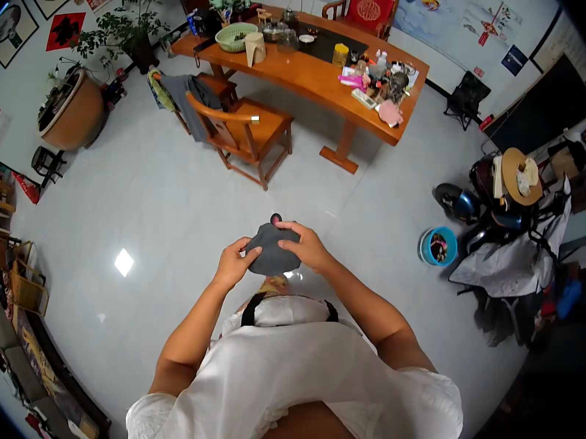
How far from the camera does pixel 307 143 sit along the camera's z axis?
5.215 ft

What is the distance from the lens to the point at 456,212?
1.301 m

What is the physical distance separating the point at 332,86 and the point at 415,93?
1.448 ft

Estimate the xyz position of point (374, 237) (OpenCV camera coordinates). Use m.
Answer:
(0.564, 0.129, 1.489)

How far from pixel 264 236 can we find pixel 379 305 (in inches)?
11.30

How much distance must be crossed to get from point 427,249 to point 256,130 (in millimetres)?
1270

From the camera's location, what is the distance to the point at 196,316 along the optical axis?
0.384 metres

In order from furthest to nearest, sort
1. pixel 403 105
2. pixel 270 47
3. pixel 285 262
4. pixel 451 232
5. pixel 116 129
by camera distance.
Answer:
1. pixel 116 129
2. pixel 451 232
3. pixel 270 47
4. pixel 403 105
5. pixel 285 262

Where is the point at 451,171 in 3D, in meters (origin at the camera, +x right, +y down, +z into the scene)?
(1.464, -0.414, 1.657)

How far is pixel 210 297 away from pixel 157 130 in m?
1.895

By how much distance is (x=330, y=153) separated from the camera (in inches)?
61.84

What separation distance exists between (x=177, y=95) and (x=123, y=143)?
1.213m

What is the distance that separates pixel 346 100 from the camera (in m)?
0.882

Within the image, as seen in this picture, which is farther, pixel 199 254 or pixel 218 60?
pixel 199 254

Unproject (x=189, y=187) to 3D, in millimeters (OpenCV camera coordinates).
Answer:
(-748, -228, 1499)

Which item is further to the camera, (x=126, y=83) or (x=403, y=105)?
(x=126, y=83)

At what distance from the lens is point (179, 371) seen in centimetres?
28.6

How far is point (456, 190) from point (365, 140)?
735mm

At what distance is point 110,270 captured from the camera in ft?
4.495

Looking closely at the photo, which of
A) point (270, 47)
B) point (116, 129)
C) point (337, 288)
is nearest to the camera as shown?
point (337, 288)

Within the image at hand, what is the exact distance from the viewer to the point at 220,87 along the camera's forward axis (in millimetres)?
1271

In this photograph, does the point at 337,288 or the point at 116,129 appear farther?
the point at 116,129

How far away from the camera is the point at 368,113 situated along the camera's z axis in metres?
0.863
